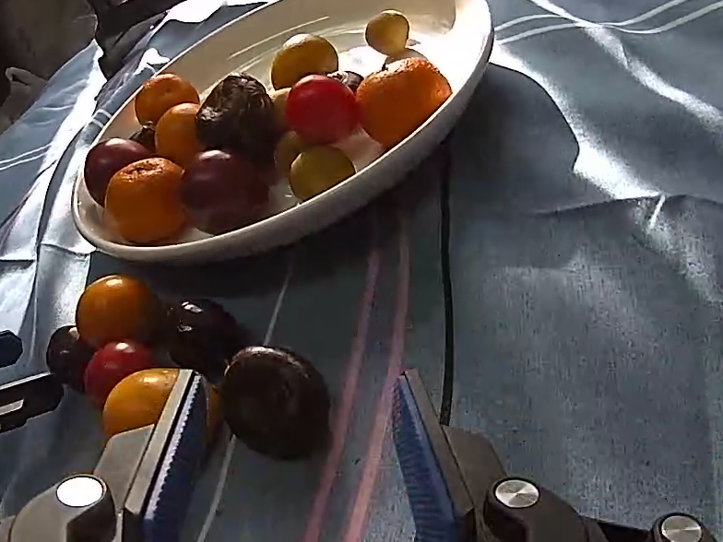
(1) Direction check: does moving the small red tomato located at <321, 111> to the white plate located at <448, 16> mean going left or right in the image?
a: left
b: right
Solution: b
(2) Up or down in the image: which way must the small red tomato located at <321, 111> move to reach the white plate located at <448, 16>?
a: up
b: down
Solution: a
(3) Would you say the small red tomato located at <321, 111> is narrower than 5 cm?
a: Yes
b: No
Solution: a
